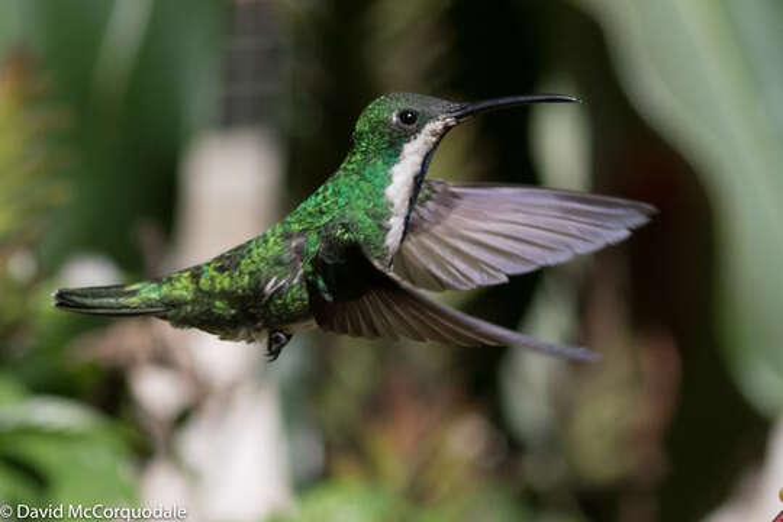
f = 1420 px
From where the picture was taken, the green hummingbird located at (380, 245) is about 10.4 inches away.
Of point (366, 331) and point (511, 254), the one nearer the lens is point (366, 331).
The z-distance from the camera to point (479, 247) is 12.6 inches.
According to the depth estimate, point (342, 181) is 11.0 inches from the camera.
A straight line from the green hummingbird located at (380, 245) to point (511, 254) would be 2.3 inches long.
